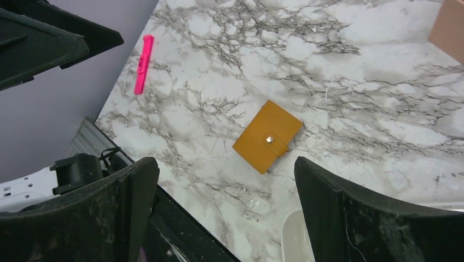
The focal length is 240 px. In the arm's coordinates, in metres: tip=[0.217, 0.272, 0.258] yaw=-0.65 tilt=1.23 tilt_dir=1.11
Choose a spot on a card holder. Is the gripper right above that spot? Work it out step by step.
Card holder: at (267, 143)
Going straight down, the gripper lands at: (307, 188)
Offset right in the picture: about -0.051 m
Offset up in the picture: about 0.073 m
Picture right, in the arm's axes = (cos(yaw), sin(yaw)) = (cos(-0.65), sin(-0.65)) = (0.796, -0.605)
Picture up, in the arm's axes = (-sin(yaw), cos(yaw)) = (0.605, 0.796)
Move = offset right * picture right + offset up * picture up = -0.051 * (0.796, -0.605) + 0.073 * (0.605, 0.796) = (0.004, 0.089) m
New position = tip + move = (0.217, 0.272) + (0.004, 0.089) = (0.221, 0.361) m
Distance to move = sqrt(0.004^2 + 0.089^2) = 0.089 m
Lined up (within 0.02 m)? 0.089 >= 0.02, so no
